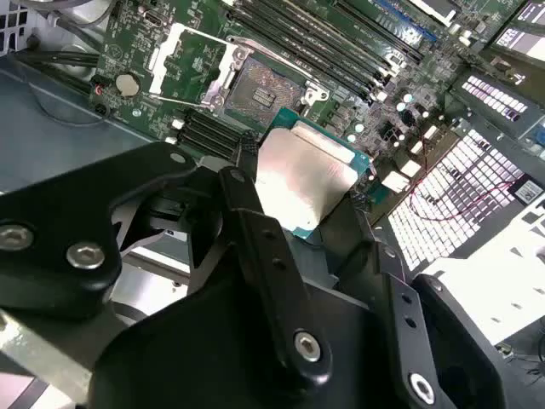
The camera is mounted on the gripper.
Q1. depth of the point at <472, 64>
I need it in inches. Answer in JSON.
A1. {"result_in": 11.0}

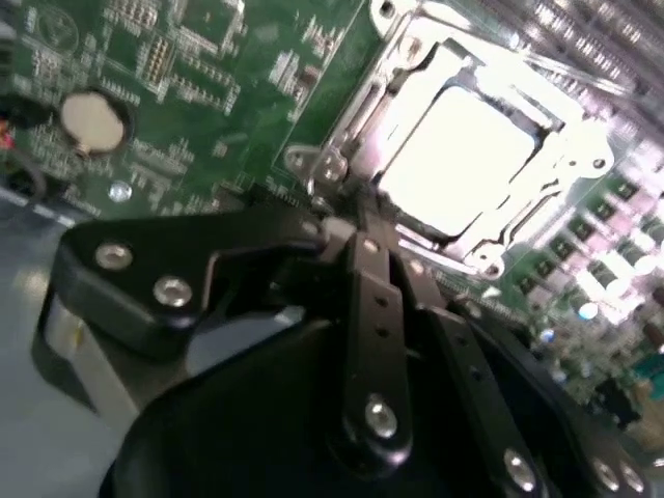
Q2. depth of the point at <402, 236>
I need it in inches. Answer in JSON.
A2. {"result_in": 6.4}

